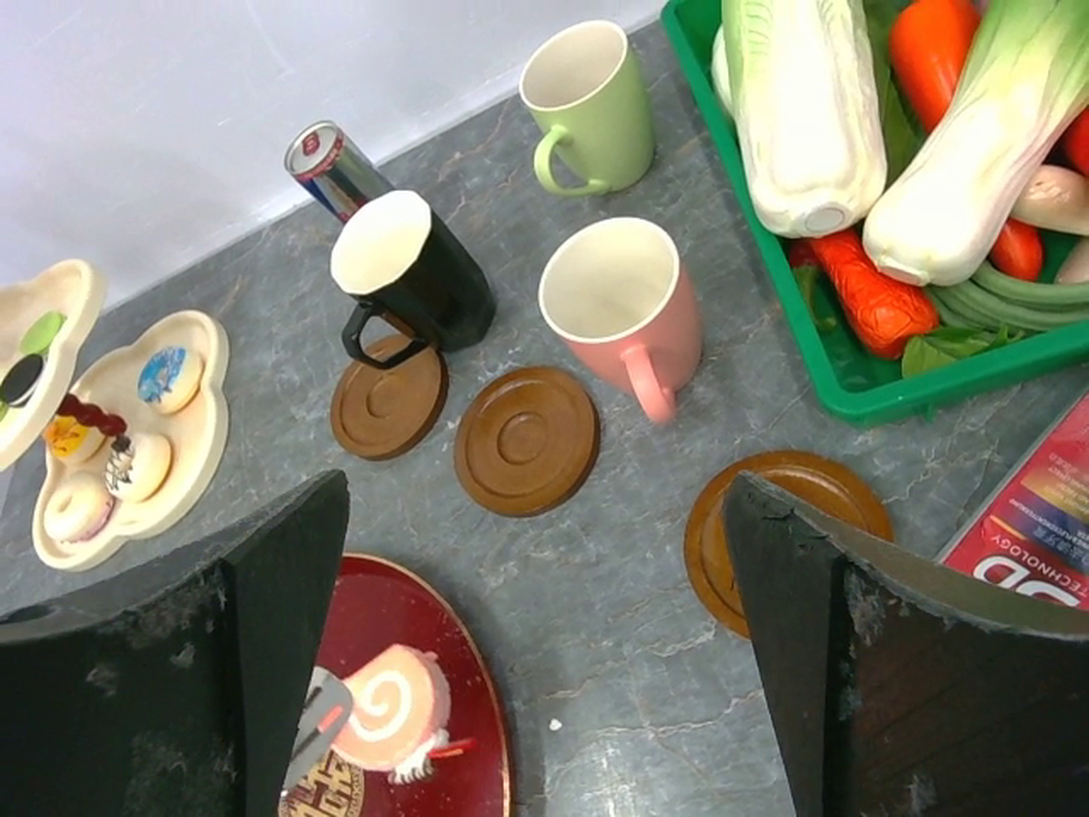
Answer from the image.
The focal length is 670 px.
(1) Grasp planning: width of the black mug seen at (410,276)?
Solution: 9.3 centimetres
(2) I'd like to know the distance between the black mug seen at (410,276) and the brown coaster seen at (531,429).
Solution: 13.2 centimetres
